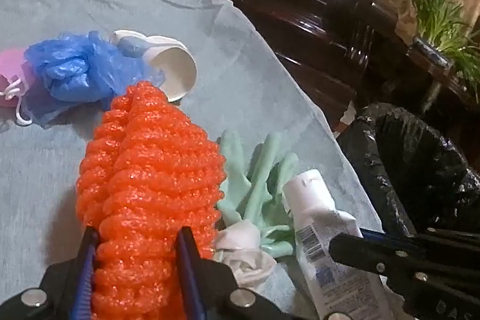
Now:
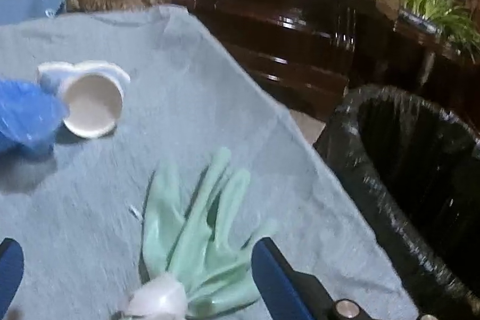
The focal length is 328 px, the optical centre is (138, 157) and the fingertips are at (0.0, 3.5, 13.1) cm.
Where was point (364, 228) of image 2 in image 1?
[374, 215]
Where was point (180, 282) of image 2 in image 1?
[257, 229]
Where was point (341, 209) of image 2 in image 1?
[359, 197]
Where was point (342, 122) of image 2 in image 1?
[363, 129]
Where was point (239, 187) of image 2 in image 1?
[293, 166]
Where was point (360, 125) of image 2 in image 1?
[375, 135]
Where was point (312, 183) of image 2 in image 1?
[337, 173]
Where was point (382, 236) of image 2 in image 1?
[387, 223]
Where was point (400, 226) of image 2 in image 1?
[401, 218]
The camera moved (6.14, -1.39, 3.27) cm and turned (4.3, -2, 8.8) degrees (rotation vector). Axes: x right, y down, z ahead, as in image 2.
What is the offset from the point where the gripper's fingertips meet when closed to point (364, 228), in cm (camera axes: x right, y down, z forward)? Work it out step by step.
In image 1: (374, 215)
Lens distortion: too large to triangulate
Depth ≈ 17.9 cm
Right of the camera ≈ 15.3 cm
Down from the camera ≈ 4.7 cm
Offset = (right, down, depth) - fingertips = (15.3, 4.7, 17.9) - (0.0, 3.5, 13.1) = (15.3, 1.2, 4.8) cm
Would closing now pinch that exact spot? no
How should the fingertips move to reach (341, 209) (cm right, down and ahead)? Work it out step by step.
In image 1: (359, 197)
Lens distortion: too large to triangulate
Depth ≈ 19.3 cm
Right of the camera ≈ 14.0 cm
Down from the camera ≈ 3.6 cm
Offset = (right, down, depth) - fingertips = (14.0, 3.6, 19.3) - (0.0, 3.5, 13.1) = (14.0, 0.1, 6.2) cm
Would closing now pinch that exact spot? no
